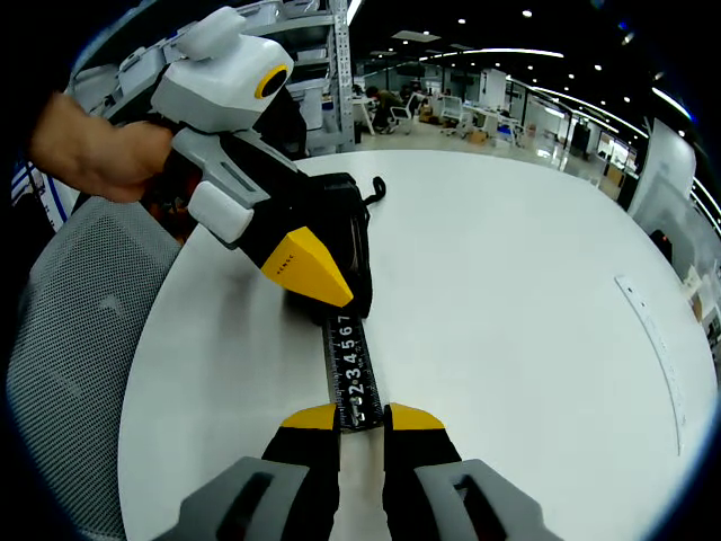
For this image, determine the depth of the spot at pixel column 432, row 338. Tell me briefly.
It's roughly 0.156 metres from the lens.
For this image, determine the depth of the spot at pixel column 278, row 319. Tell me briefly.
It's roughly 0.172 metres from the lens.
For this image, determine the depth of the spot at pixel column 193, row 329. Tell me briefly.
It's roughly 0.165 metres from the lens.
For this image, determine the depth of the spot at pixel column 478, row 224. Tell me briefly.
It's roughly 0.250 metres from the lens.
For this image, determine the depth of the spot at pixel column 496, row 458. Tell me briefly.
It's roughly 0.097 metres from the lens.
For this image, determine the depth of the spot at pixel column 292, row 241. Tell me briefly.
It's roughly 0.108 metres from the lens.
